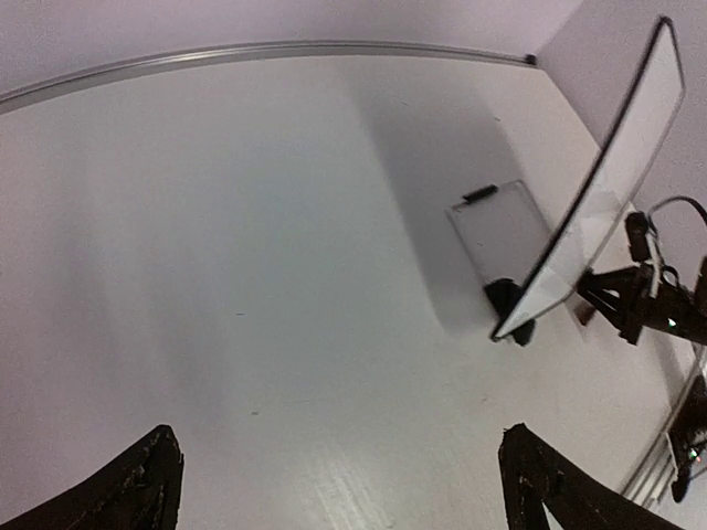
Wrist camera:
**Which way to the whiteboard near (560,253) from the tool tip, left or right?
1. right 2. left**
1

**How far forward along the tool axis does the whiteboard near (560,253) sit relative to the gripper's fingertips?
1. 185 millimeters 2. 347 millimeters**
1

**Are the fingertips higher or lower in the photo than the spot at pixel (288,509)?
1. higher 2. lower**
1

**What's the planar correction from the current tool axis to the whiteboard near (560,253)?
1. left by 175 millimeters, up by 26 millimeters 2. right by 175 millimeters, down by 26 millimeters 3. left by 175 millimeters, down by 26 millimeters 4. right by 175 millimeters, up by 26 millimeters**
2

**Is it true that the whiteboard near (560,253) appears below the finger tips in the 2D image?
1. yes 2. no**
2

